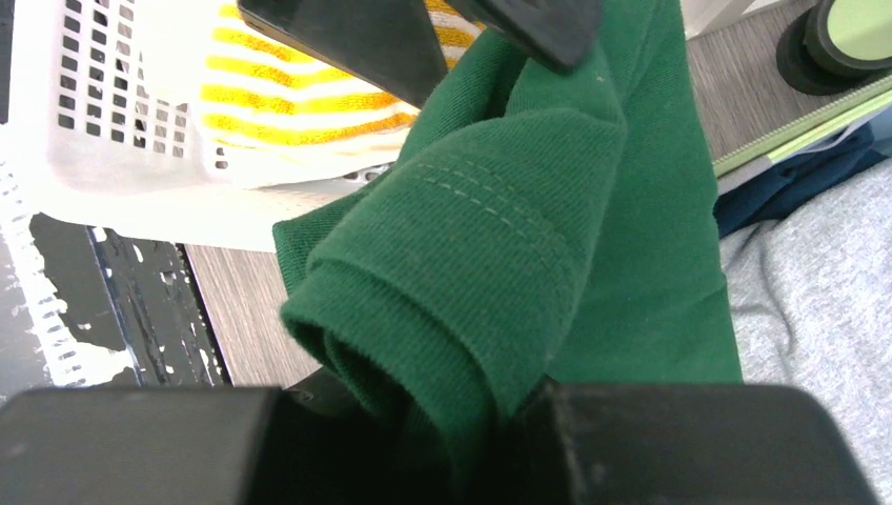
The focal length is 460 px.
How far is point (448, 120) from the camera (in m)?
0.101
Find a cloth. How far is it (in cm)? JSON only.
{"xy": [305, 125], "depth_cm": 24.0}
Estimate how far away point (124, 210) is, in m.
0.224
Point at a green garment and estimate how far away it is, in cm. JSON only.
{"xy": [515, 263], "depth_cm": 6.1}
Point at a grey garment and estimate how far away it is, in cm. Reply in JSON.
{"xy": [807, 263], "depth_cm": 22.9}
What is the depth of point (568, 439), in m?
0.031
